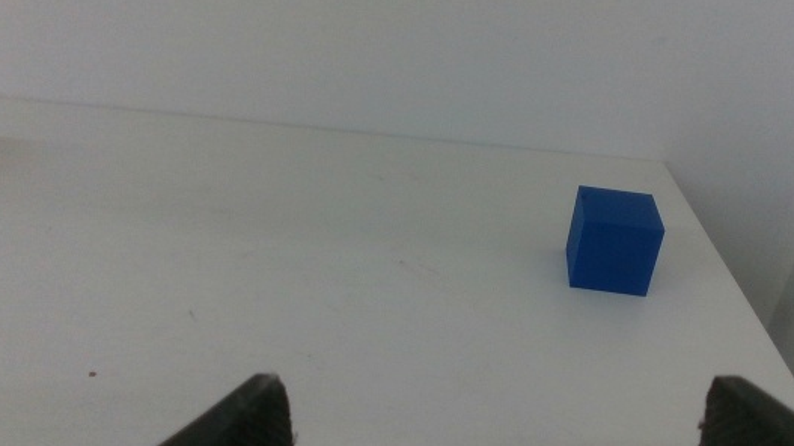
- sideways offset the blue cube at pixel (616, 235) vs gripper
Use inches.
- 3.5 inches to the right
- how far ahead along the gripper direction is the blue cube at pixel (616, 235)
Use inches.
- 11.9 inches
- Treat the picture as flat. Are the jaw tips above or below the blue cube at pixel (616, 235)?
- below
